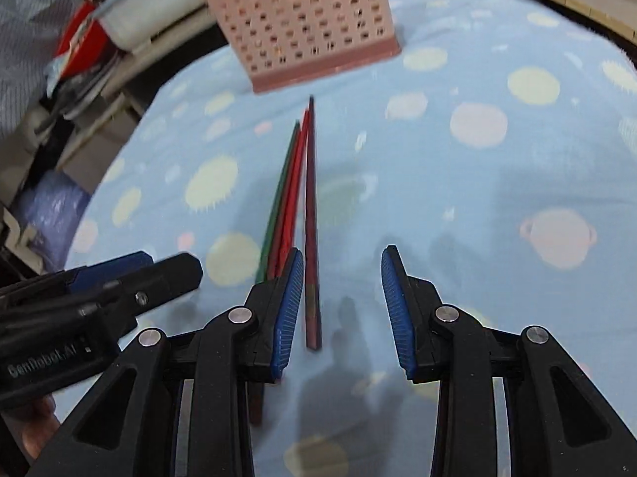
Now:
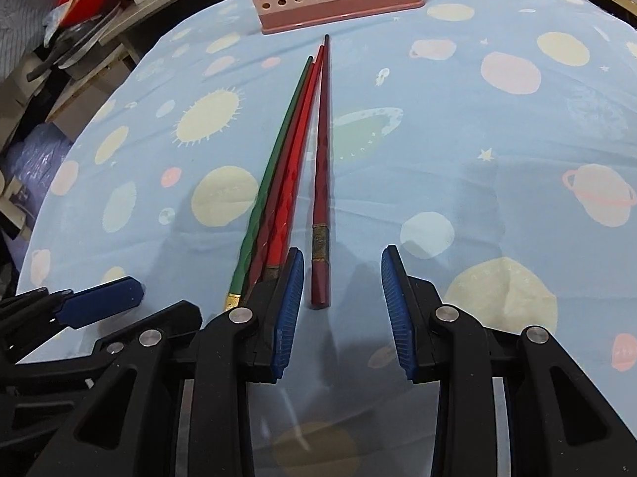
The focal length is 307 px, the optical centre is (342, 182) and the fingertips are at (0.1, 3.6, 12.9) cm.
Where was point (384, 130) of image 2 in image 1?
[362, 197]
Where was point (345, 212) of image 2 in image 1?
[331, 274]
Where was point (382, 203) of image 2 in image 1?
[361, 265]
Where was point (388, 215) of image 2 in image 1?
[367, 276]
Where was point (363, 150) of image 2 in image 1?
[345, 216]
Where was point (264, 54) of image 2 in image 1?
[256, 118]
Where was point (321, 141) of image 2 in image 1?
[309, 213]
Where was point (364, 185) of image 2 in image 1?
[347, 250]
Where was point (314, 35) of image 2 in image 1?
[300, 96]
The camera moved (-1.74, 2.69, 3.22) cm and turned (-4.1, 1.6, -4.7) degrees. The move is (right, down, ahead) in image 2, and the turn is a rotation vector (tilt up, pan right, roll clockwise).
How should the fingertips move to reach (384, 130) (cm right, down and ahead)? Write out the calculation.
Same point in image 1: (362, 197)
Lens distortion: small
Corrected for the turn = (362, 197) rotated by (4.1, -1.6, 4.7) degrees = (353, 176)
Disparity in y = 176 - 130 = 46 px
Pixels from centre = 176 - 182 = -6 px
Depth = (focal length * move down - pixels from centre * move ahead) / disparity = (307 * 2.69 - (-6) * 3.22) / 46 = (825.83 - (-19.32)) / 46 = 845.15 / 46 = 18.4 cm
Right of the camera = (x - centre x) * depth / focal length = (384 - 342) * 18.4 / 307 = 2.5 cm
Down from the camera = (y - centre y) * depth / focal length = (130 - 182) * 18.4 / 307 = -3.1 cm
Offset = (right, down, depth) - fingertips = (2.5, -3.1, 18.4) - (0.1, 3.6, 12.9) = (2.4, -6.7, 5.5) cm
Would the fingertips close on that exact spot? no
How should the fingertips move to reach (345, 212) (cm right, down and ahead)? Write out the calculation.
Same point in image 1: (331, 274)
Lens distortion: too large to triangulate
Depth: about 15.4 cm
Right of the camera = (x - centre x) * depth / focal length = (345 - 342) * 15.4 / 307 = 0.2 cm
Down from the camera = (y - centre y) * depth / focal length = (212 - 182) * 15.4 / 307 = 1.5 cm
Offset = (right, down, depth) - fingertips = (0.2, 1.5, 15.4) - (0.1, 3.6, 12.9) = (0.1, -2.1, 2.5) cm
Would the fingertips close on that exact spot? no
